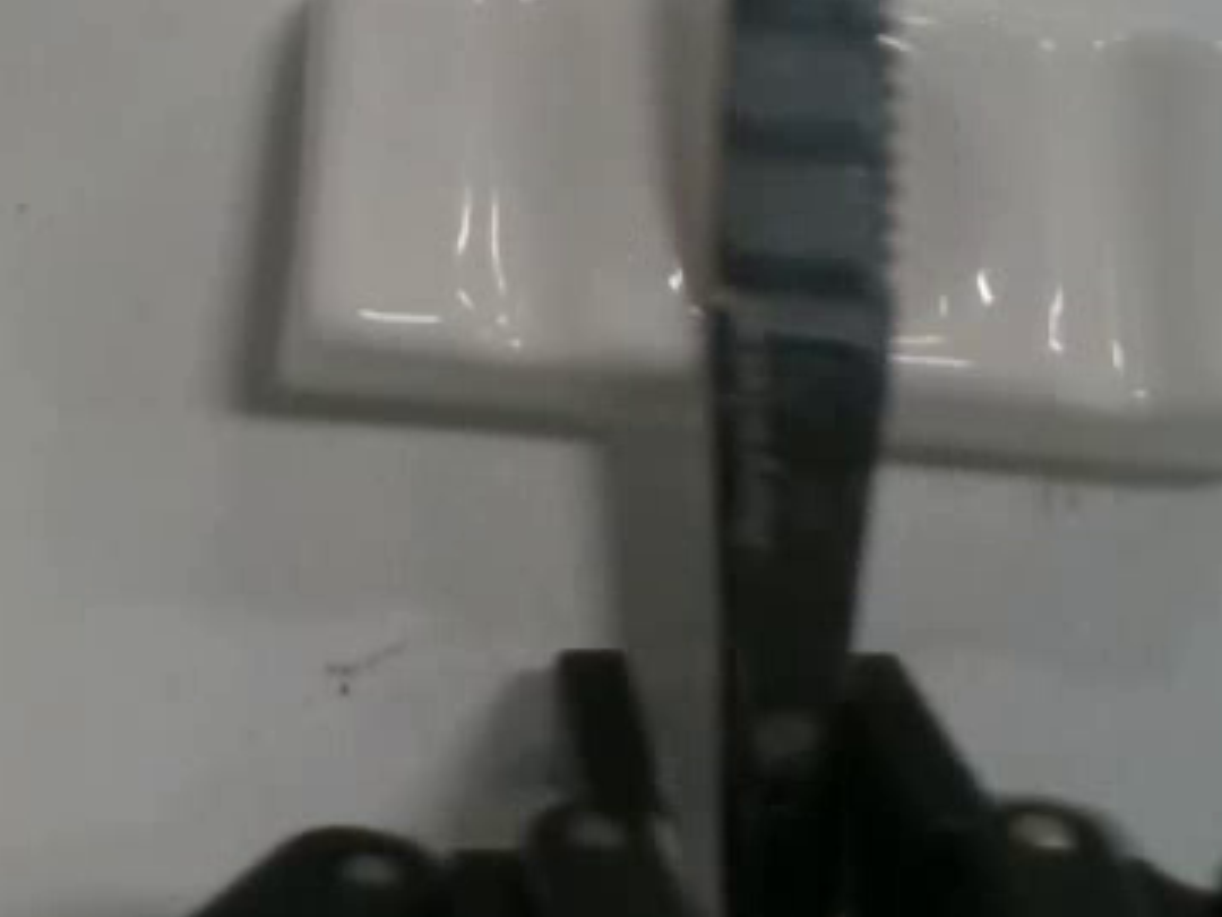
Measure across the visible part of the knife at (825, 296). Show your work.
Actual span ≈ 1.6 cm
Opposite edges: (707, 295), (890, 298)
Span in pixels = √((890 - 707)² + (298 - 295)²) = 183 px
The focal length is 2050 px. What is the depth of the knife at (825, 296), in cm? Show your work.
Distance from the camera = focal length × actual span / span in pixels = 2050 × 1.6 / 183 = 17.9 cm
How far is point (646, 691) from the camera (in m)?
0.199
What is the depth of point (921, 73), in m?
0.196
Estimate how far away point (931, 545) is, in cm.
20.3
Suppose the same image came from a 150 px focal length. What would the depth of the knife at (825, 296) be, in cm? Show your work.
Distance from the camera = focal length × actual span / span in pixels = 150 × 1.6 / 183 = 1.3 cm
